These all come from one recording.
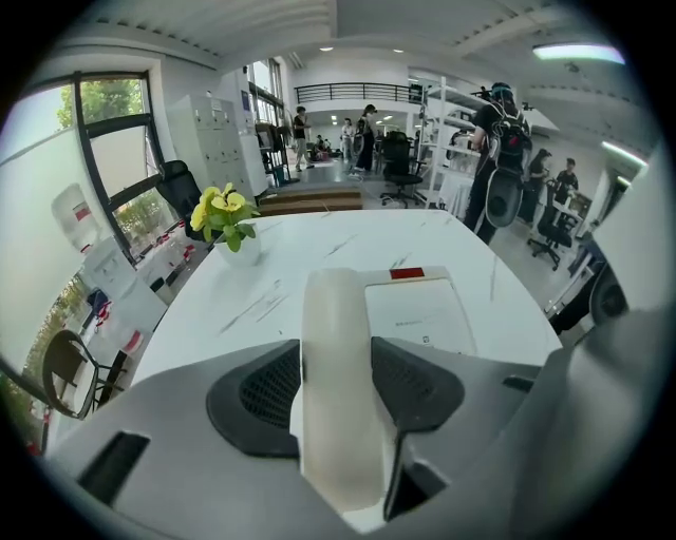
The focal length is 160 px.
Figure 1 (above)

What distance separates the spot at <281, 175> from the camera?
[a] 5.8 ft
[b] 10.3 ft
[b] 10.3 ft
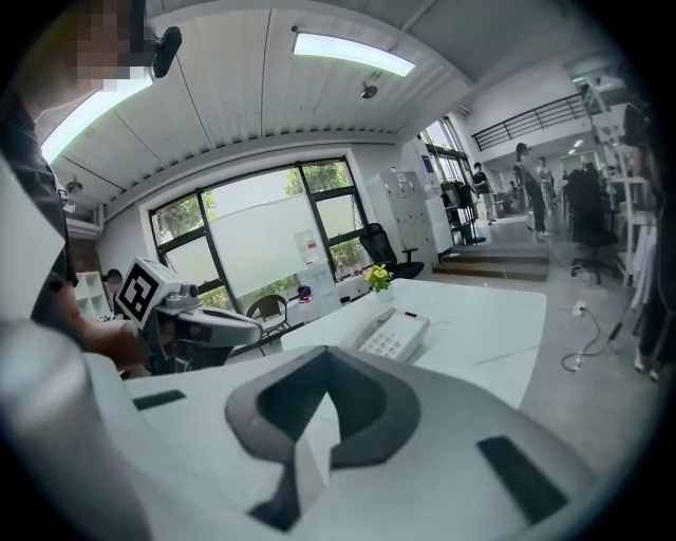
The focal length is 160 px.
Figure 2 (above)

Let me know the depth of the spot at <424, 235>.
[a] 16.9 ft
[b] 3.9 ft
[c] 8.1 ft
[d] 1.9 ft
[c] 8.1 ft
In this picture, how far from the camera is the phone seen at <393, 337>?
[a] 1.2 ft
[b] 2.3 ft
[a] 1.2 ft
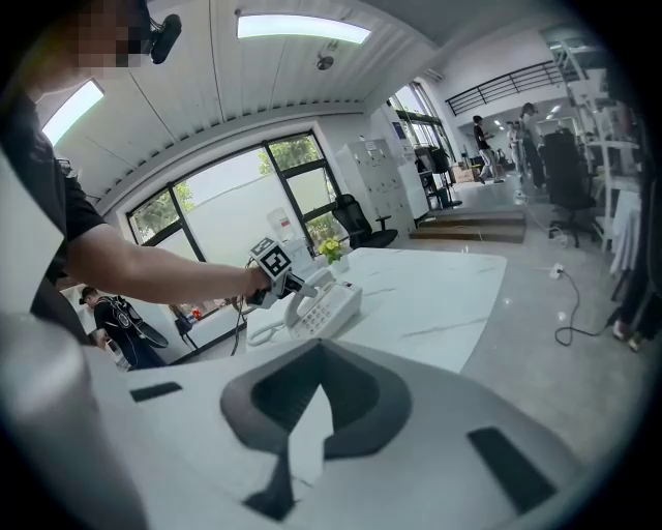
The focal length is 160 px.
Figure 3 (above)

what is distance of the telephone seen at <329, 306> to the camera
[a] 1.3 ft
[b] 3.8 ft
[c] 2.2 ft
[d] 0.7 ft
[a] 1.3 ft
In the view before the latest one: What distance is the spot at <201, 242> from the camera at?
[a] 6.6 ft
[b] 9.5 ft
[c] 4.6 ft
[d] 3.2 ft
[a] 6.6 ft
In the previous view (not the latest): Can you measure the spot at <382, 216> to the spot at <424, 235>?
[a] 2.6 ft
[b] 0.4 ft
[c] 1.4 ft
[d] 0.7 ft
[a] 2.6 ft
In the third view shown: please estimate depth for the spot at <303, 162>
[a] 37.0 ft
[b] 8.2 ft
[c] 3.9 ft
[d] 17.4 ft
[b] 8.2 ft
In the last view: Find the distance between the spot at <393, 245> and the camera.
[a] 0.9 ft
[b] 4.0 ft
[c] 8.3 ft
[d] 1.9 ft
[c] 8.3 ft
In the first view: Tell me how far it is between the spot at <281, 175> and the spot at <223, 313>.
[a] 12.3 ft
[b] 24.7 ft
[a] 12.3 ft
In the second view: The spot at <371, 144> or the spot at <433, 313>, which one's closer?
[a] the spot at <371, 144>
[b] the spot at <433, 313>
[b] the spot at <433, 313>
